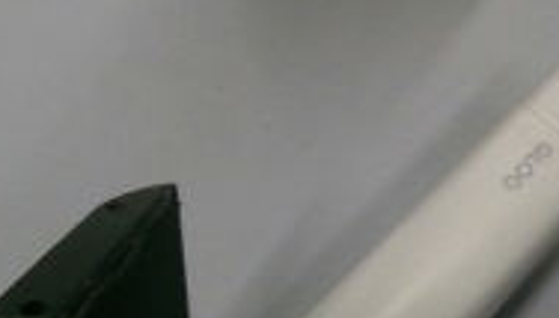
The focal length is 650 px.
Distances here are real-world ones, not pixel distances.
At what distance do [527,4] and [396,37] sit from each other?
0.030m

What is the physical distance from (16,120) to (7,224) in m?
0.026

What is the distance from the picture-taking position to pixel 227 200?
0.137m

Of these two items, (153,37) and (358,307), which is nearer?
(358,307)

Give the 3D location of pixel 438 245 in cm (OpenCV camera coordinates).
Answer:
(2.5, 1.4, 10.0)

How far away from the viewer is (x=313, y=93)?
14.3cm

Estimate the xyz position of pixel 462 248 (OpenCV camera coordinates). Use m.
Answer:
(0.029, 0.014, 0.100)

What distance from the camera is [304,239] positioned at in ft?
0.423

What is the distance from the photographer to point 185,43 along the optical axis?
157 millimetres

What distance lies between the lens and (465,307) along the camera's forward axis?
0.323 ft

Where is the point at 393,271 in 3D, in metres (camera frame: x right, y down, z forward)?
(0.018, 0.018, 0.100)

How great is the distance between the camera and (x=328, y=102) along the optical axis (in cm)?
14.1

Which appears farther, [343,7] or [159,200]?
[343,7]

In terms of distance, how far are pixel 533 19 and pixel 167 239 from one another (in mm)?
95

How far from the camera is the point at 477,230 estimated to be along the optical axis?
0.329 feet

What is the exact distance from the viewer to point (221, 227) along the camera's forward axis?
0.441ft

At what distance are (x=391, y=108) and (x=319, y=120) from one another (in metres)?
0.016

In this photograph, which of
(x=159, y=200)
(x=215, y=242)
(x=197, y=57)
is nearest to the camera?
(x=159, y=200)

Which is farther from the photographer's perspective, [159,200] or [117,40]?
[117,40]

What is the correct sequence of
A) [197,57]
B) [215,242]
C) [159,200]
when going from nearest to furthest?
1. [159,200]
2. [215,242]
3. [197,57]

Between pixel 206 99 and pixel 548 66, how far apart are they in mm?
75

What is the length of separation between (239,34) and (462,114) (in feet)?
0.184

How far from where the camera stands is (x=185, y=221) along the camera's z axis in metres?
0.137
